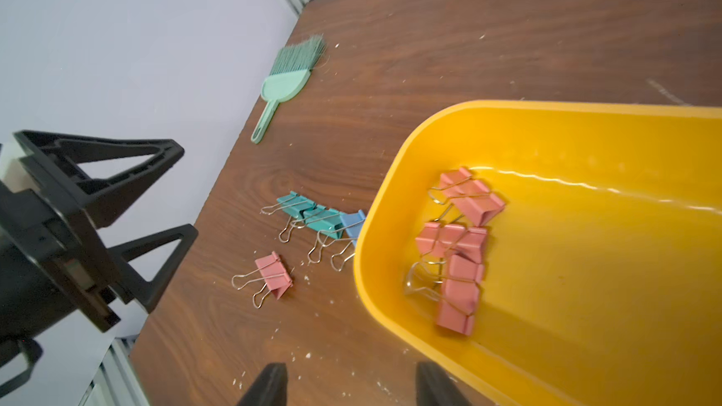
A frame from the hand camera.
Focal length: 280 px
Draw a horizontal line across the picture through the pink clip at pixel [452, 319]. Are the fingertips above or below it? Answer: The fingertips appear below the pink clip at pixel [452, 319] in the picture.
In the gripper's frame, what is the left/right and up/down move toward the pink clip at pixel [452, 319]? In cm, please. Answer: You'd move 8.5 cm to the right and 6.7 cm down.
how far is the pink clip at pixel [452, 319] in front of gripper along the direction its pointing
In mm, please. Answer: 95 mm or so.
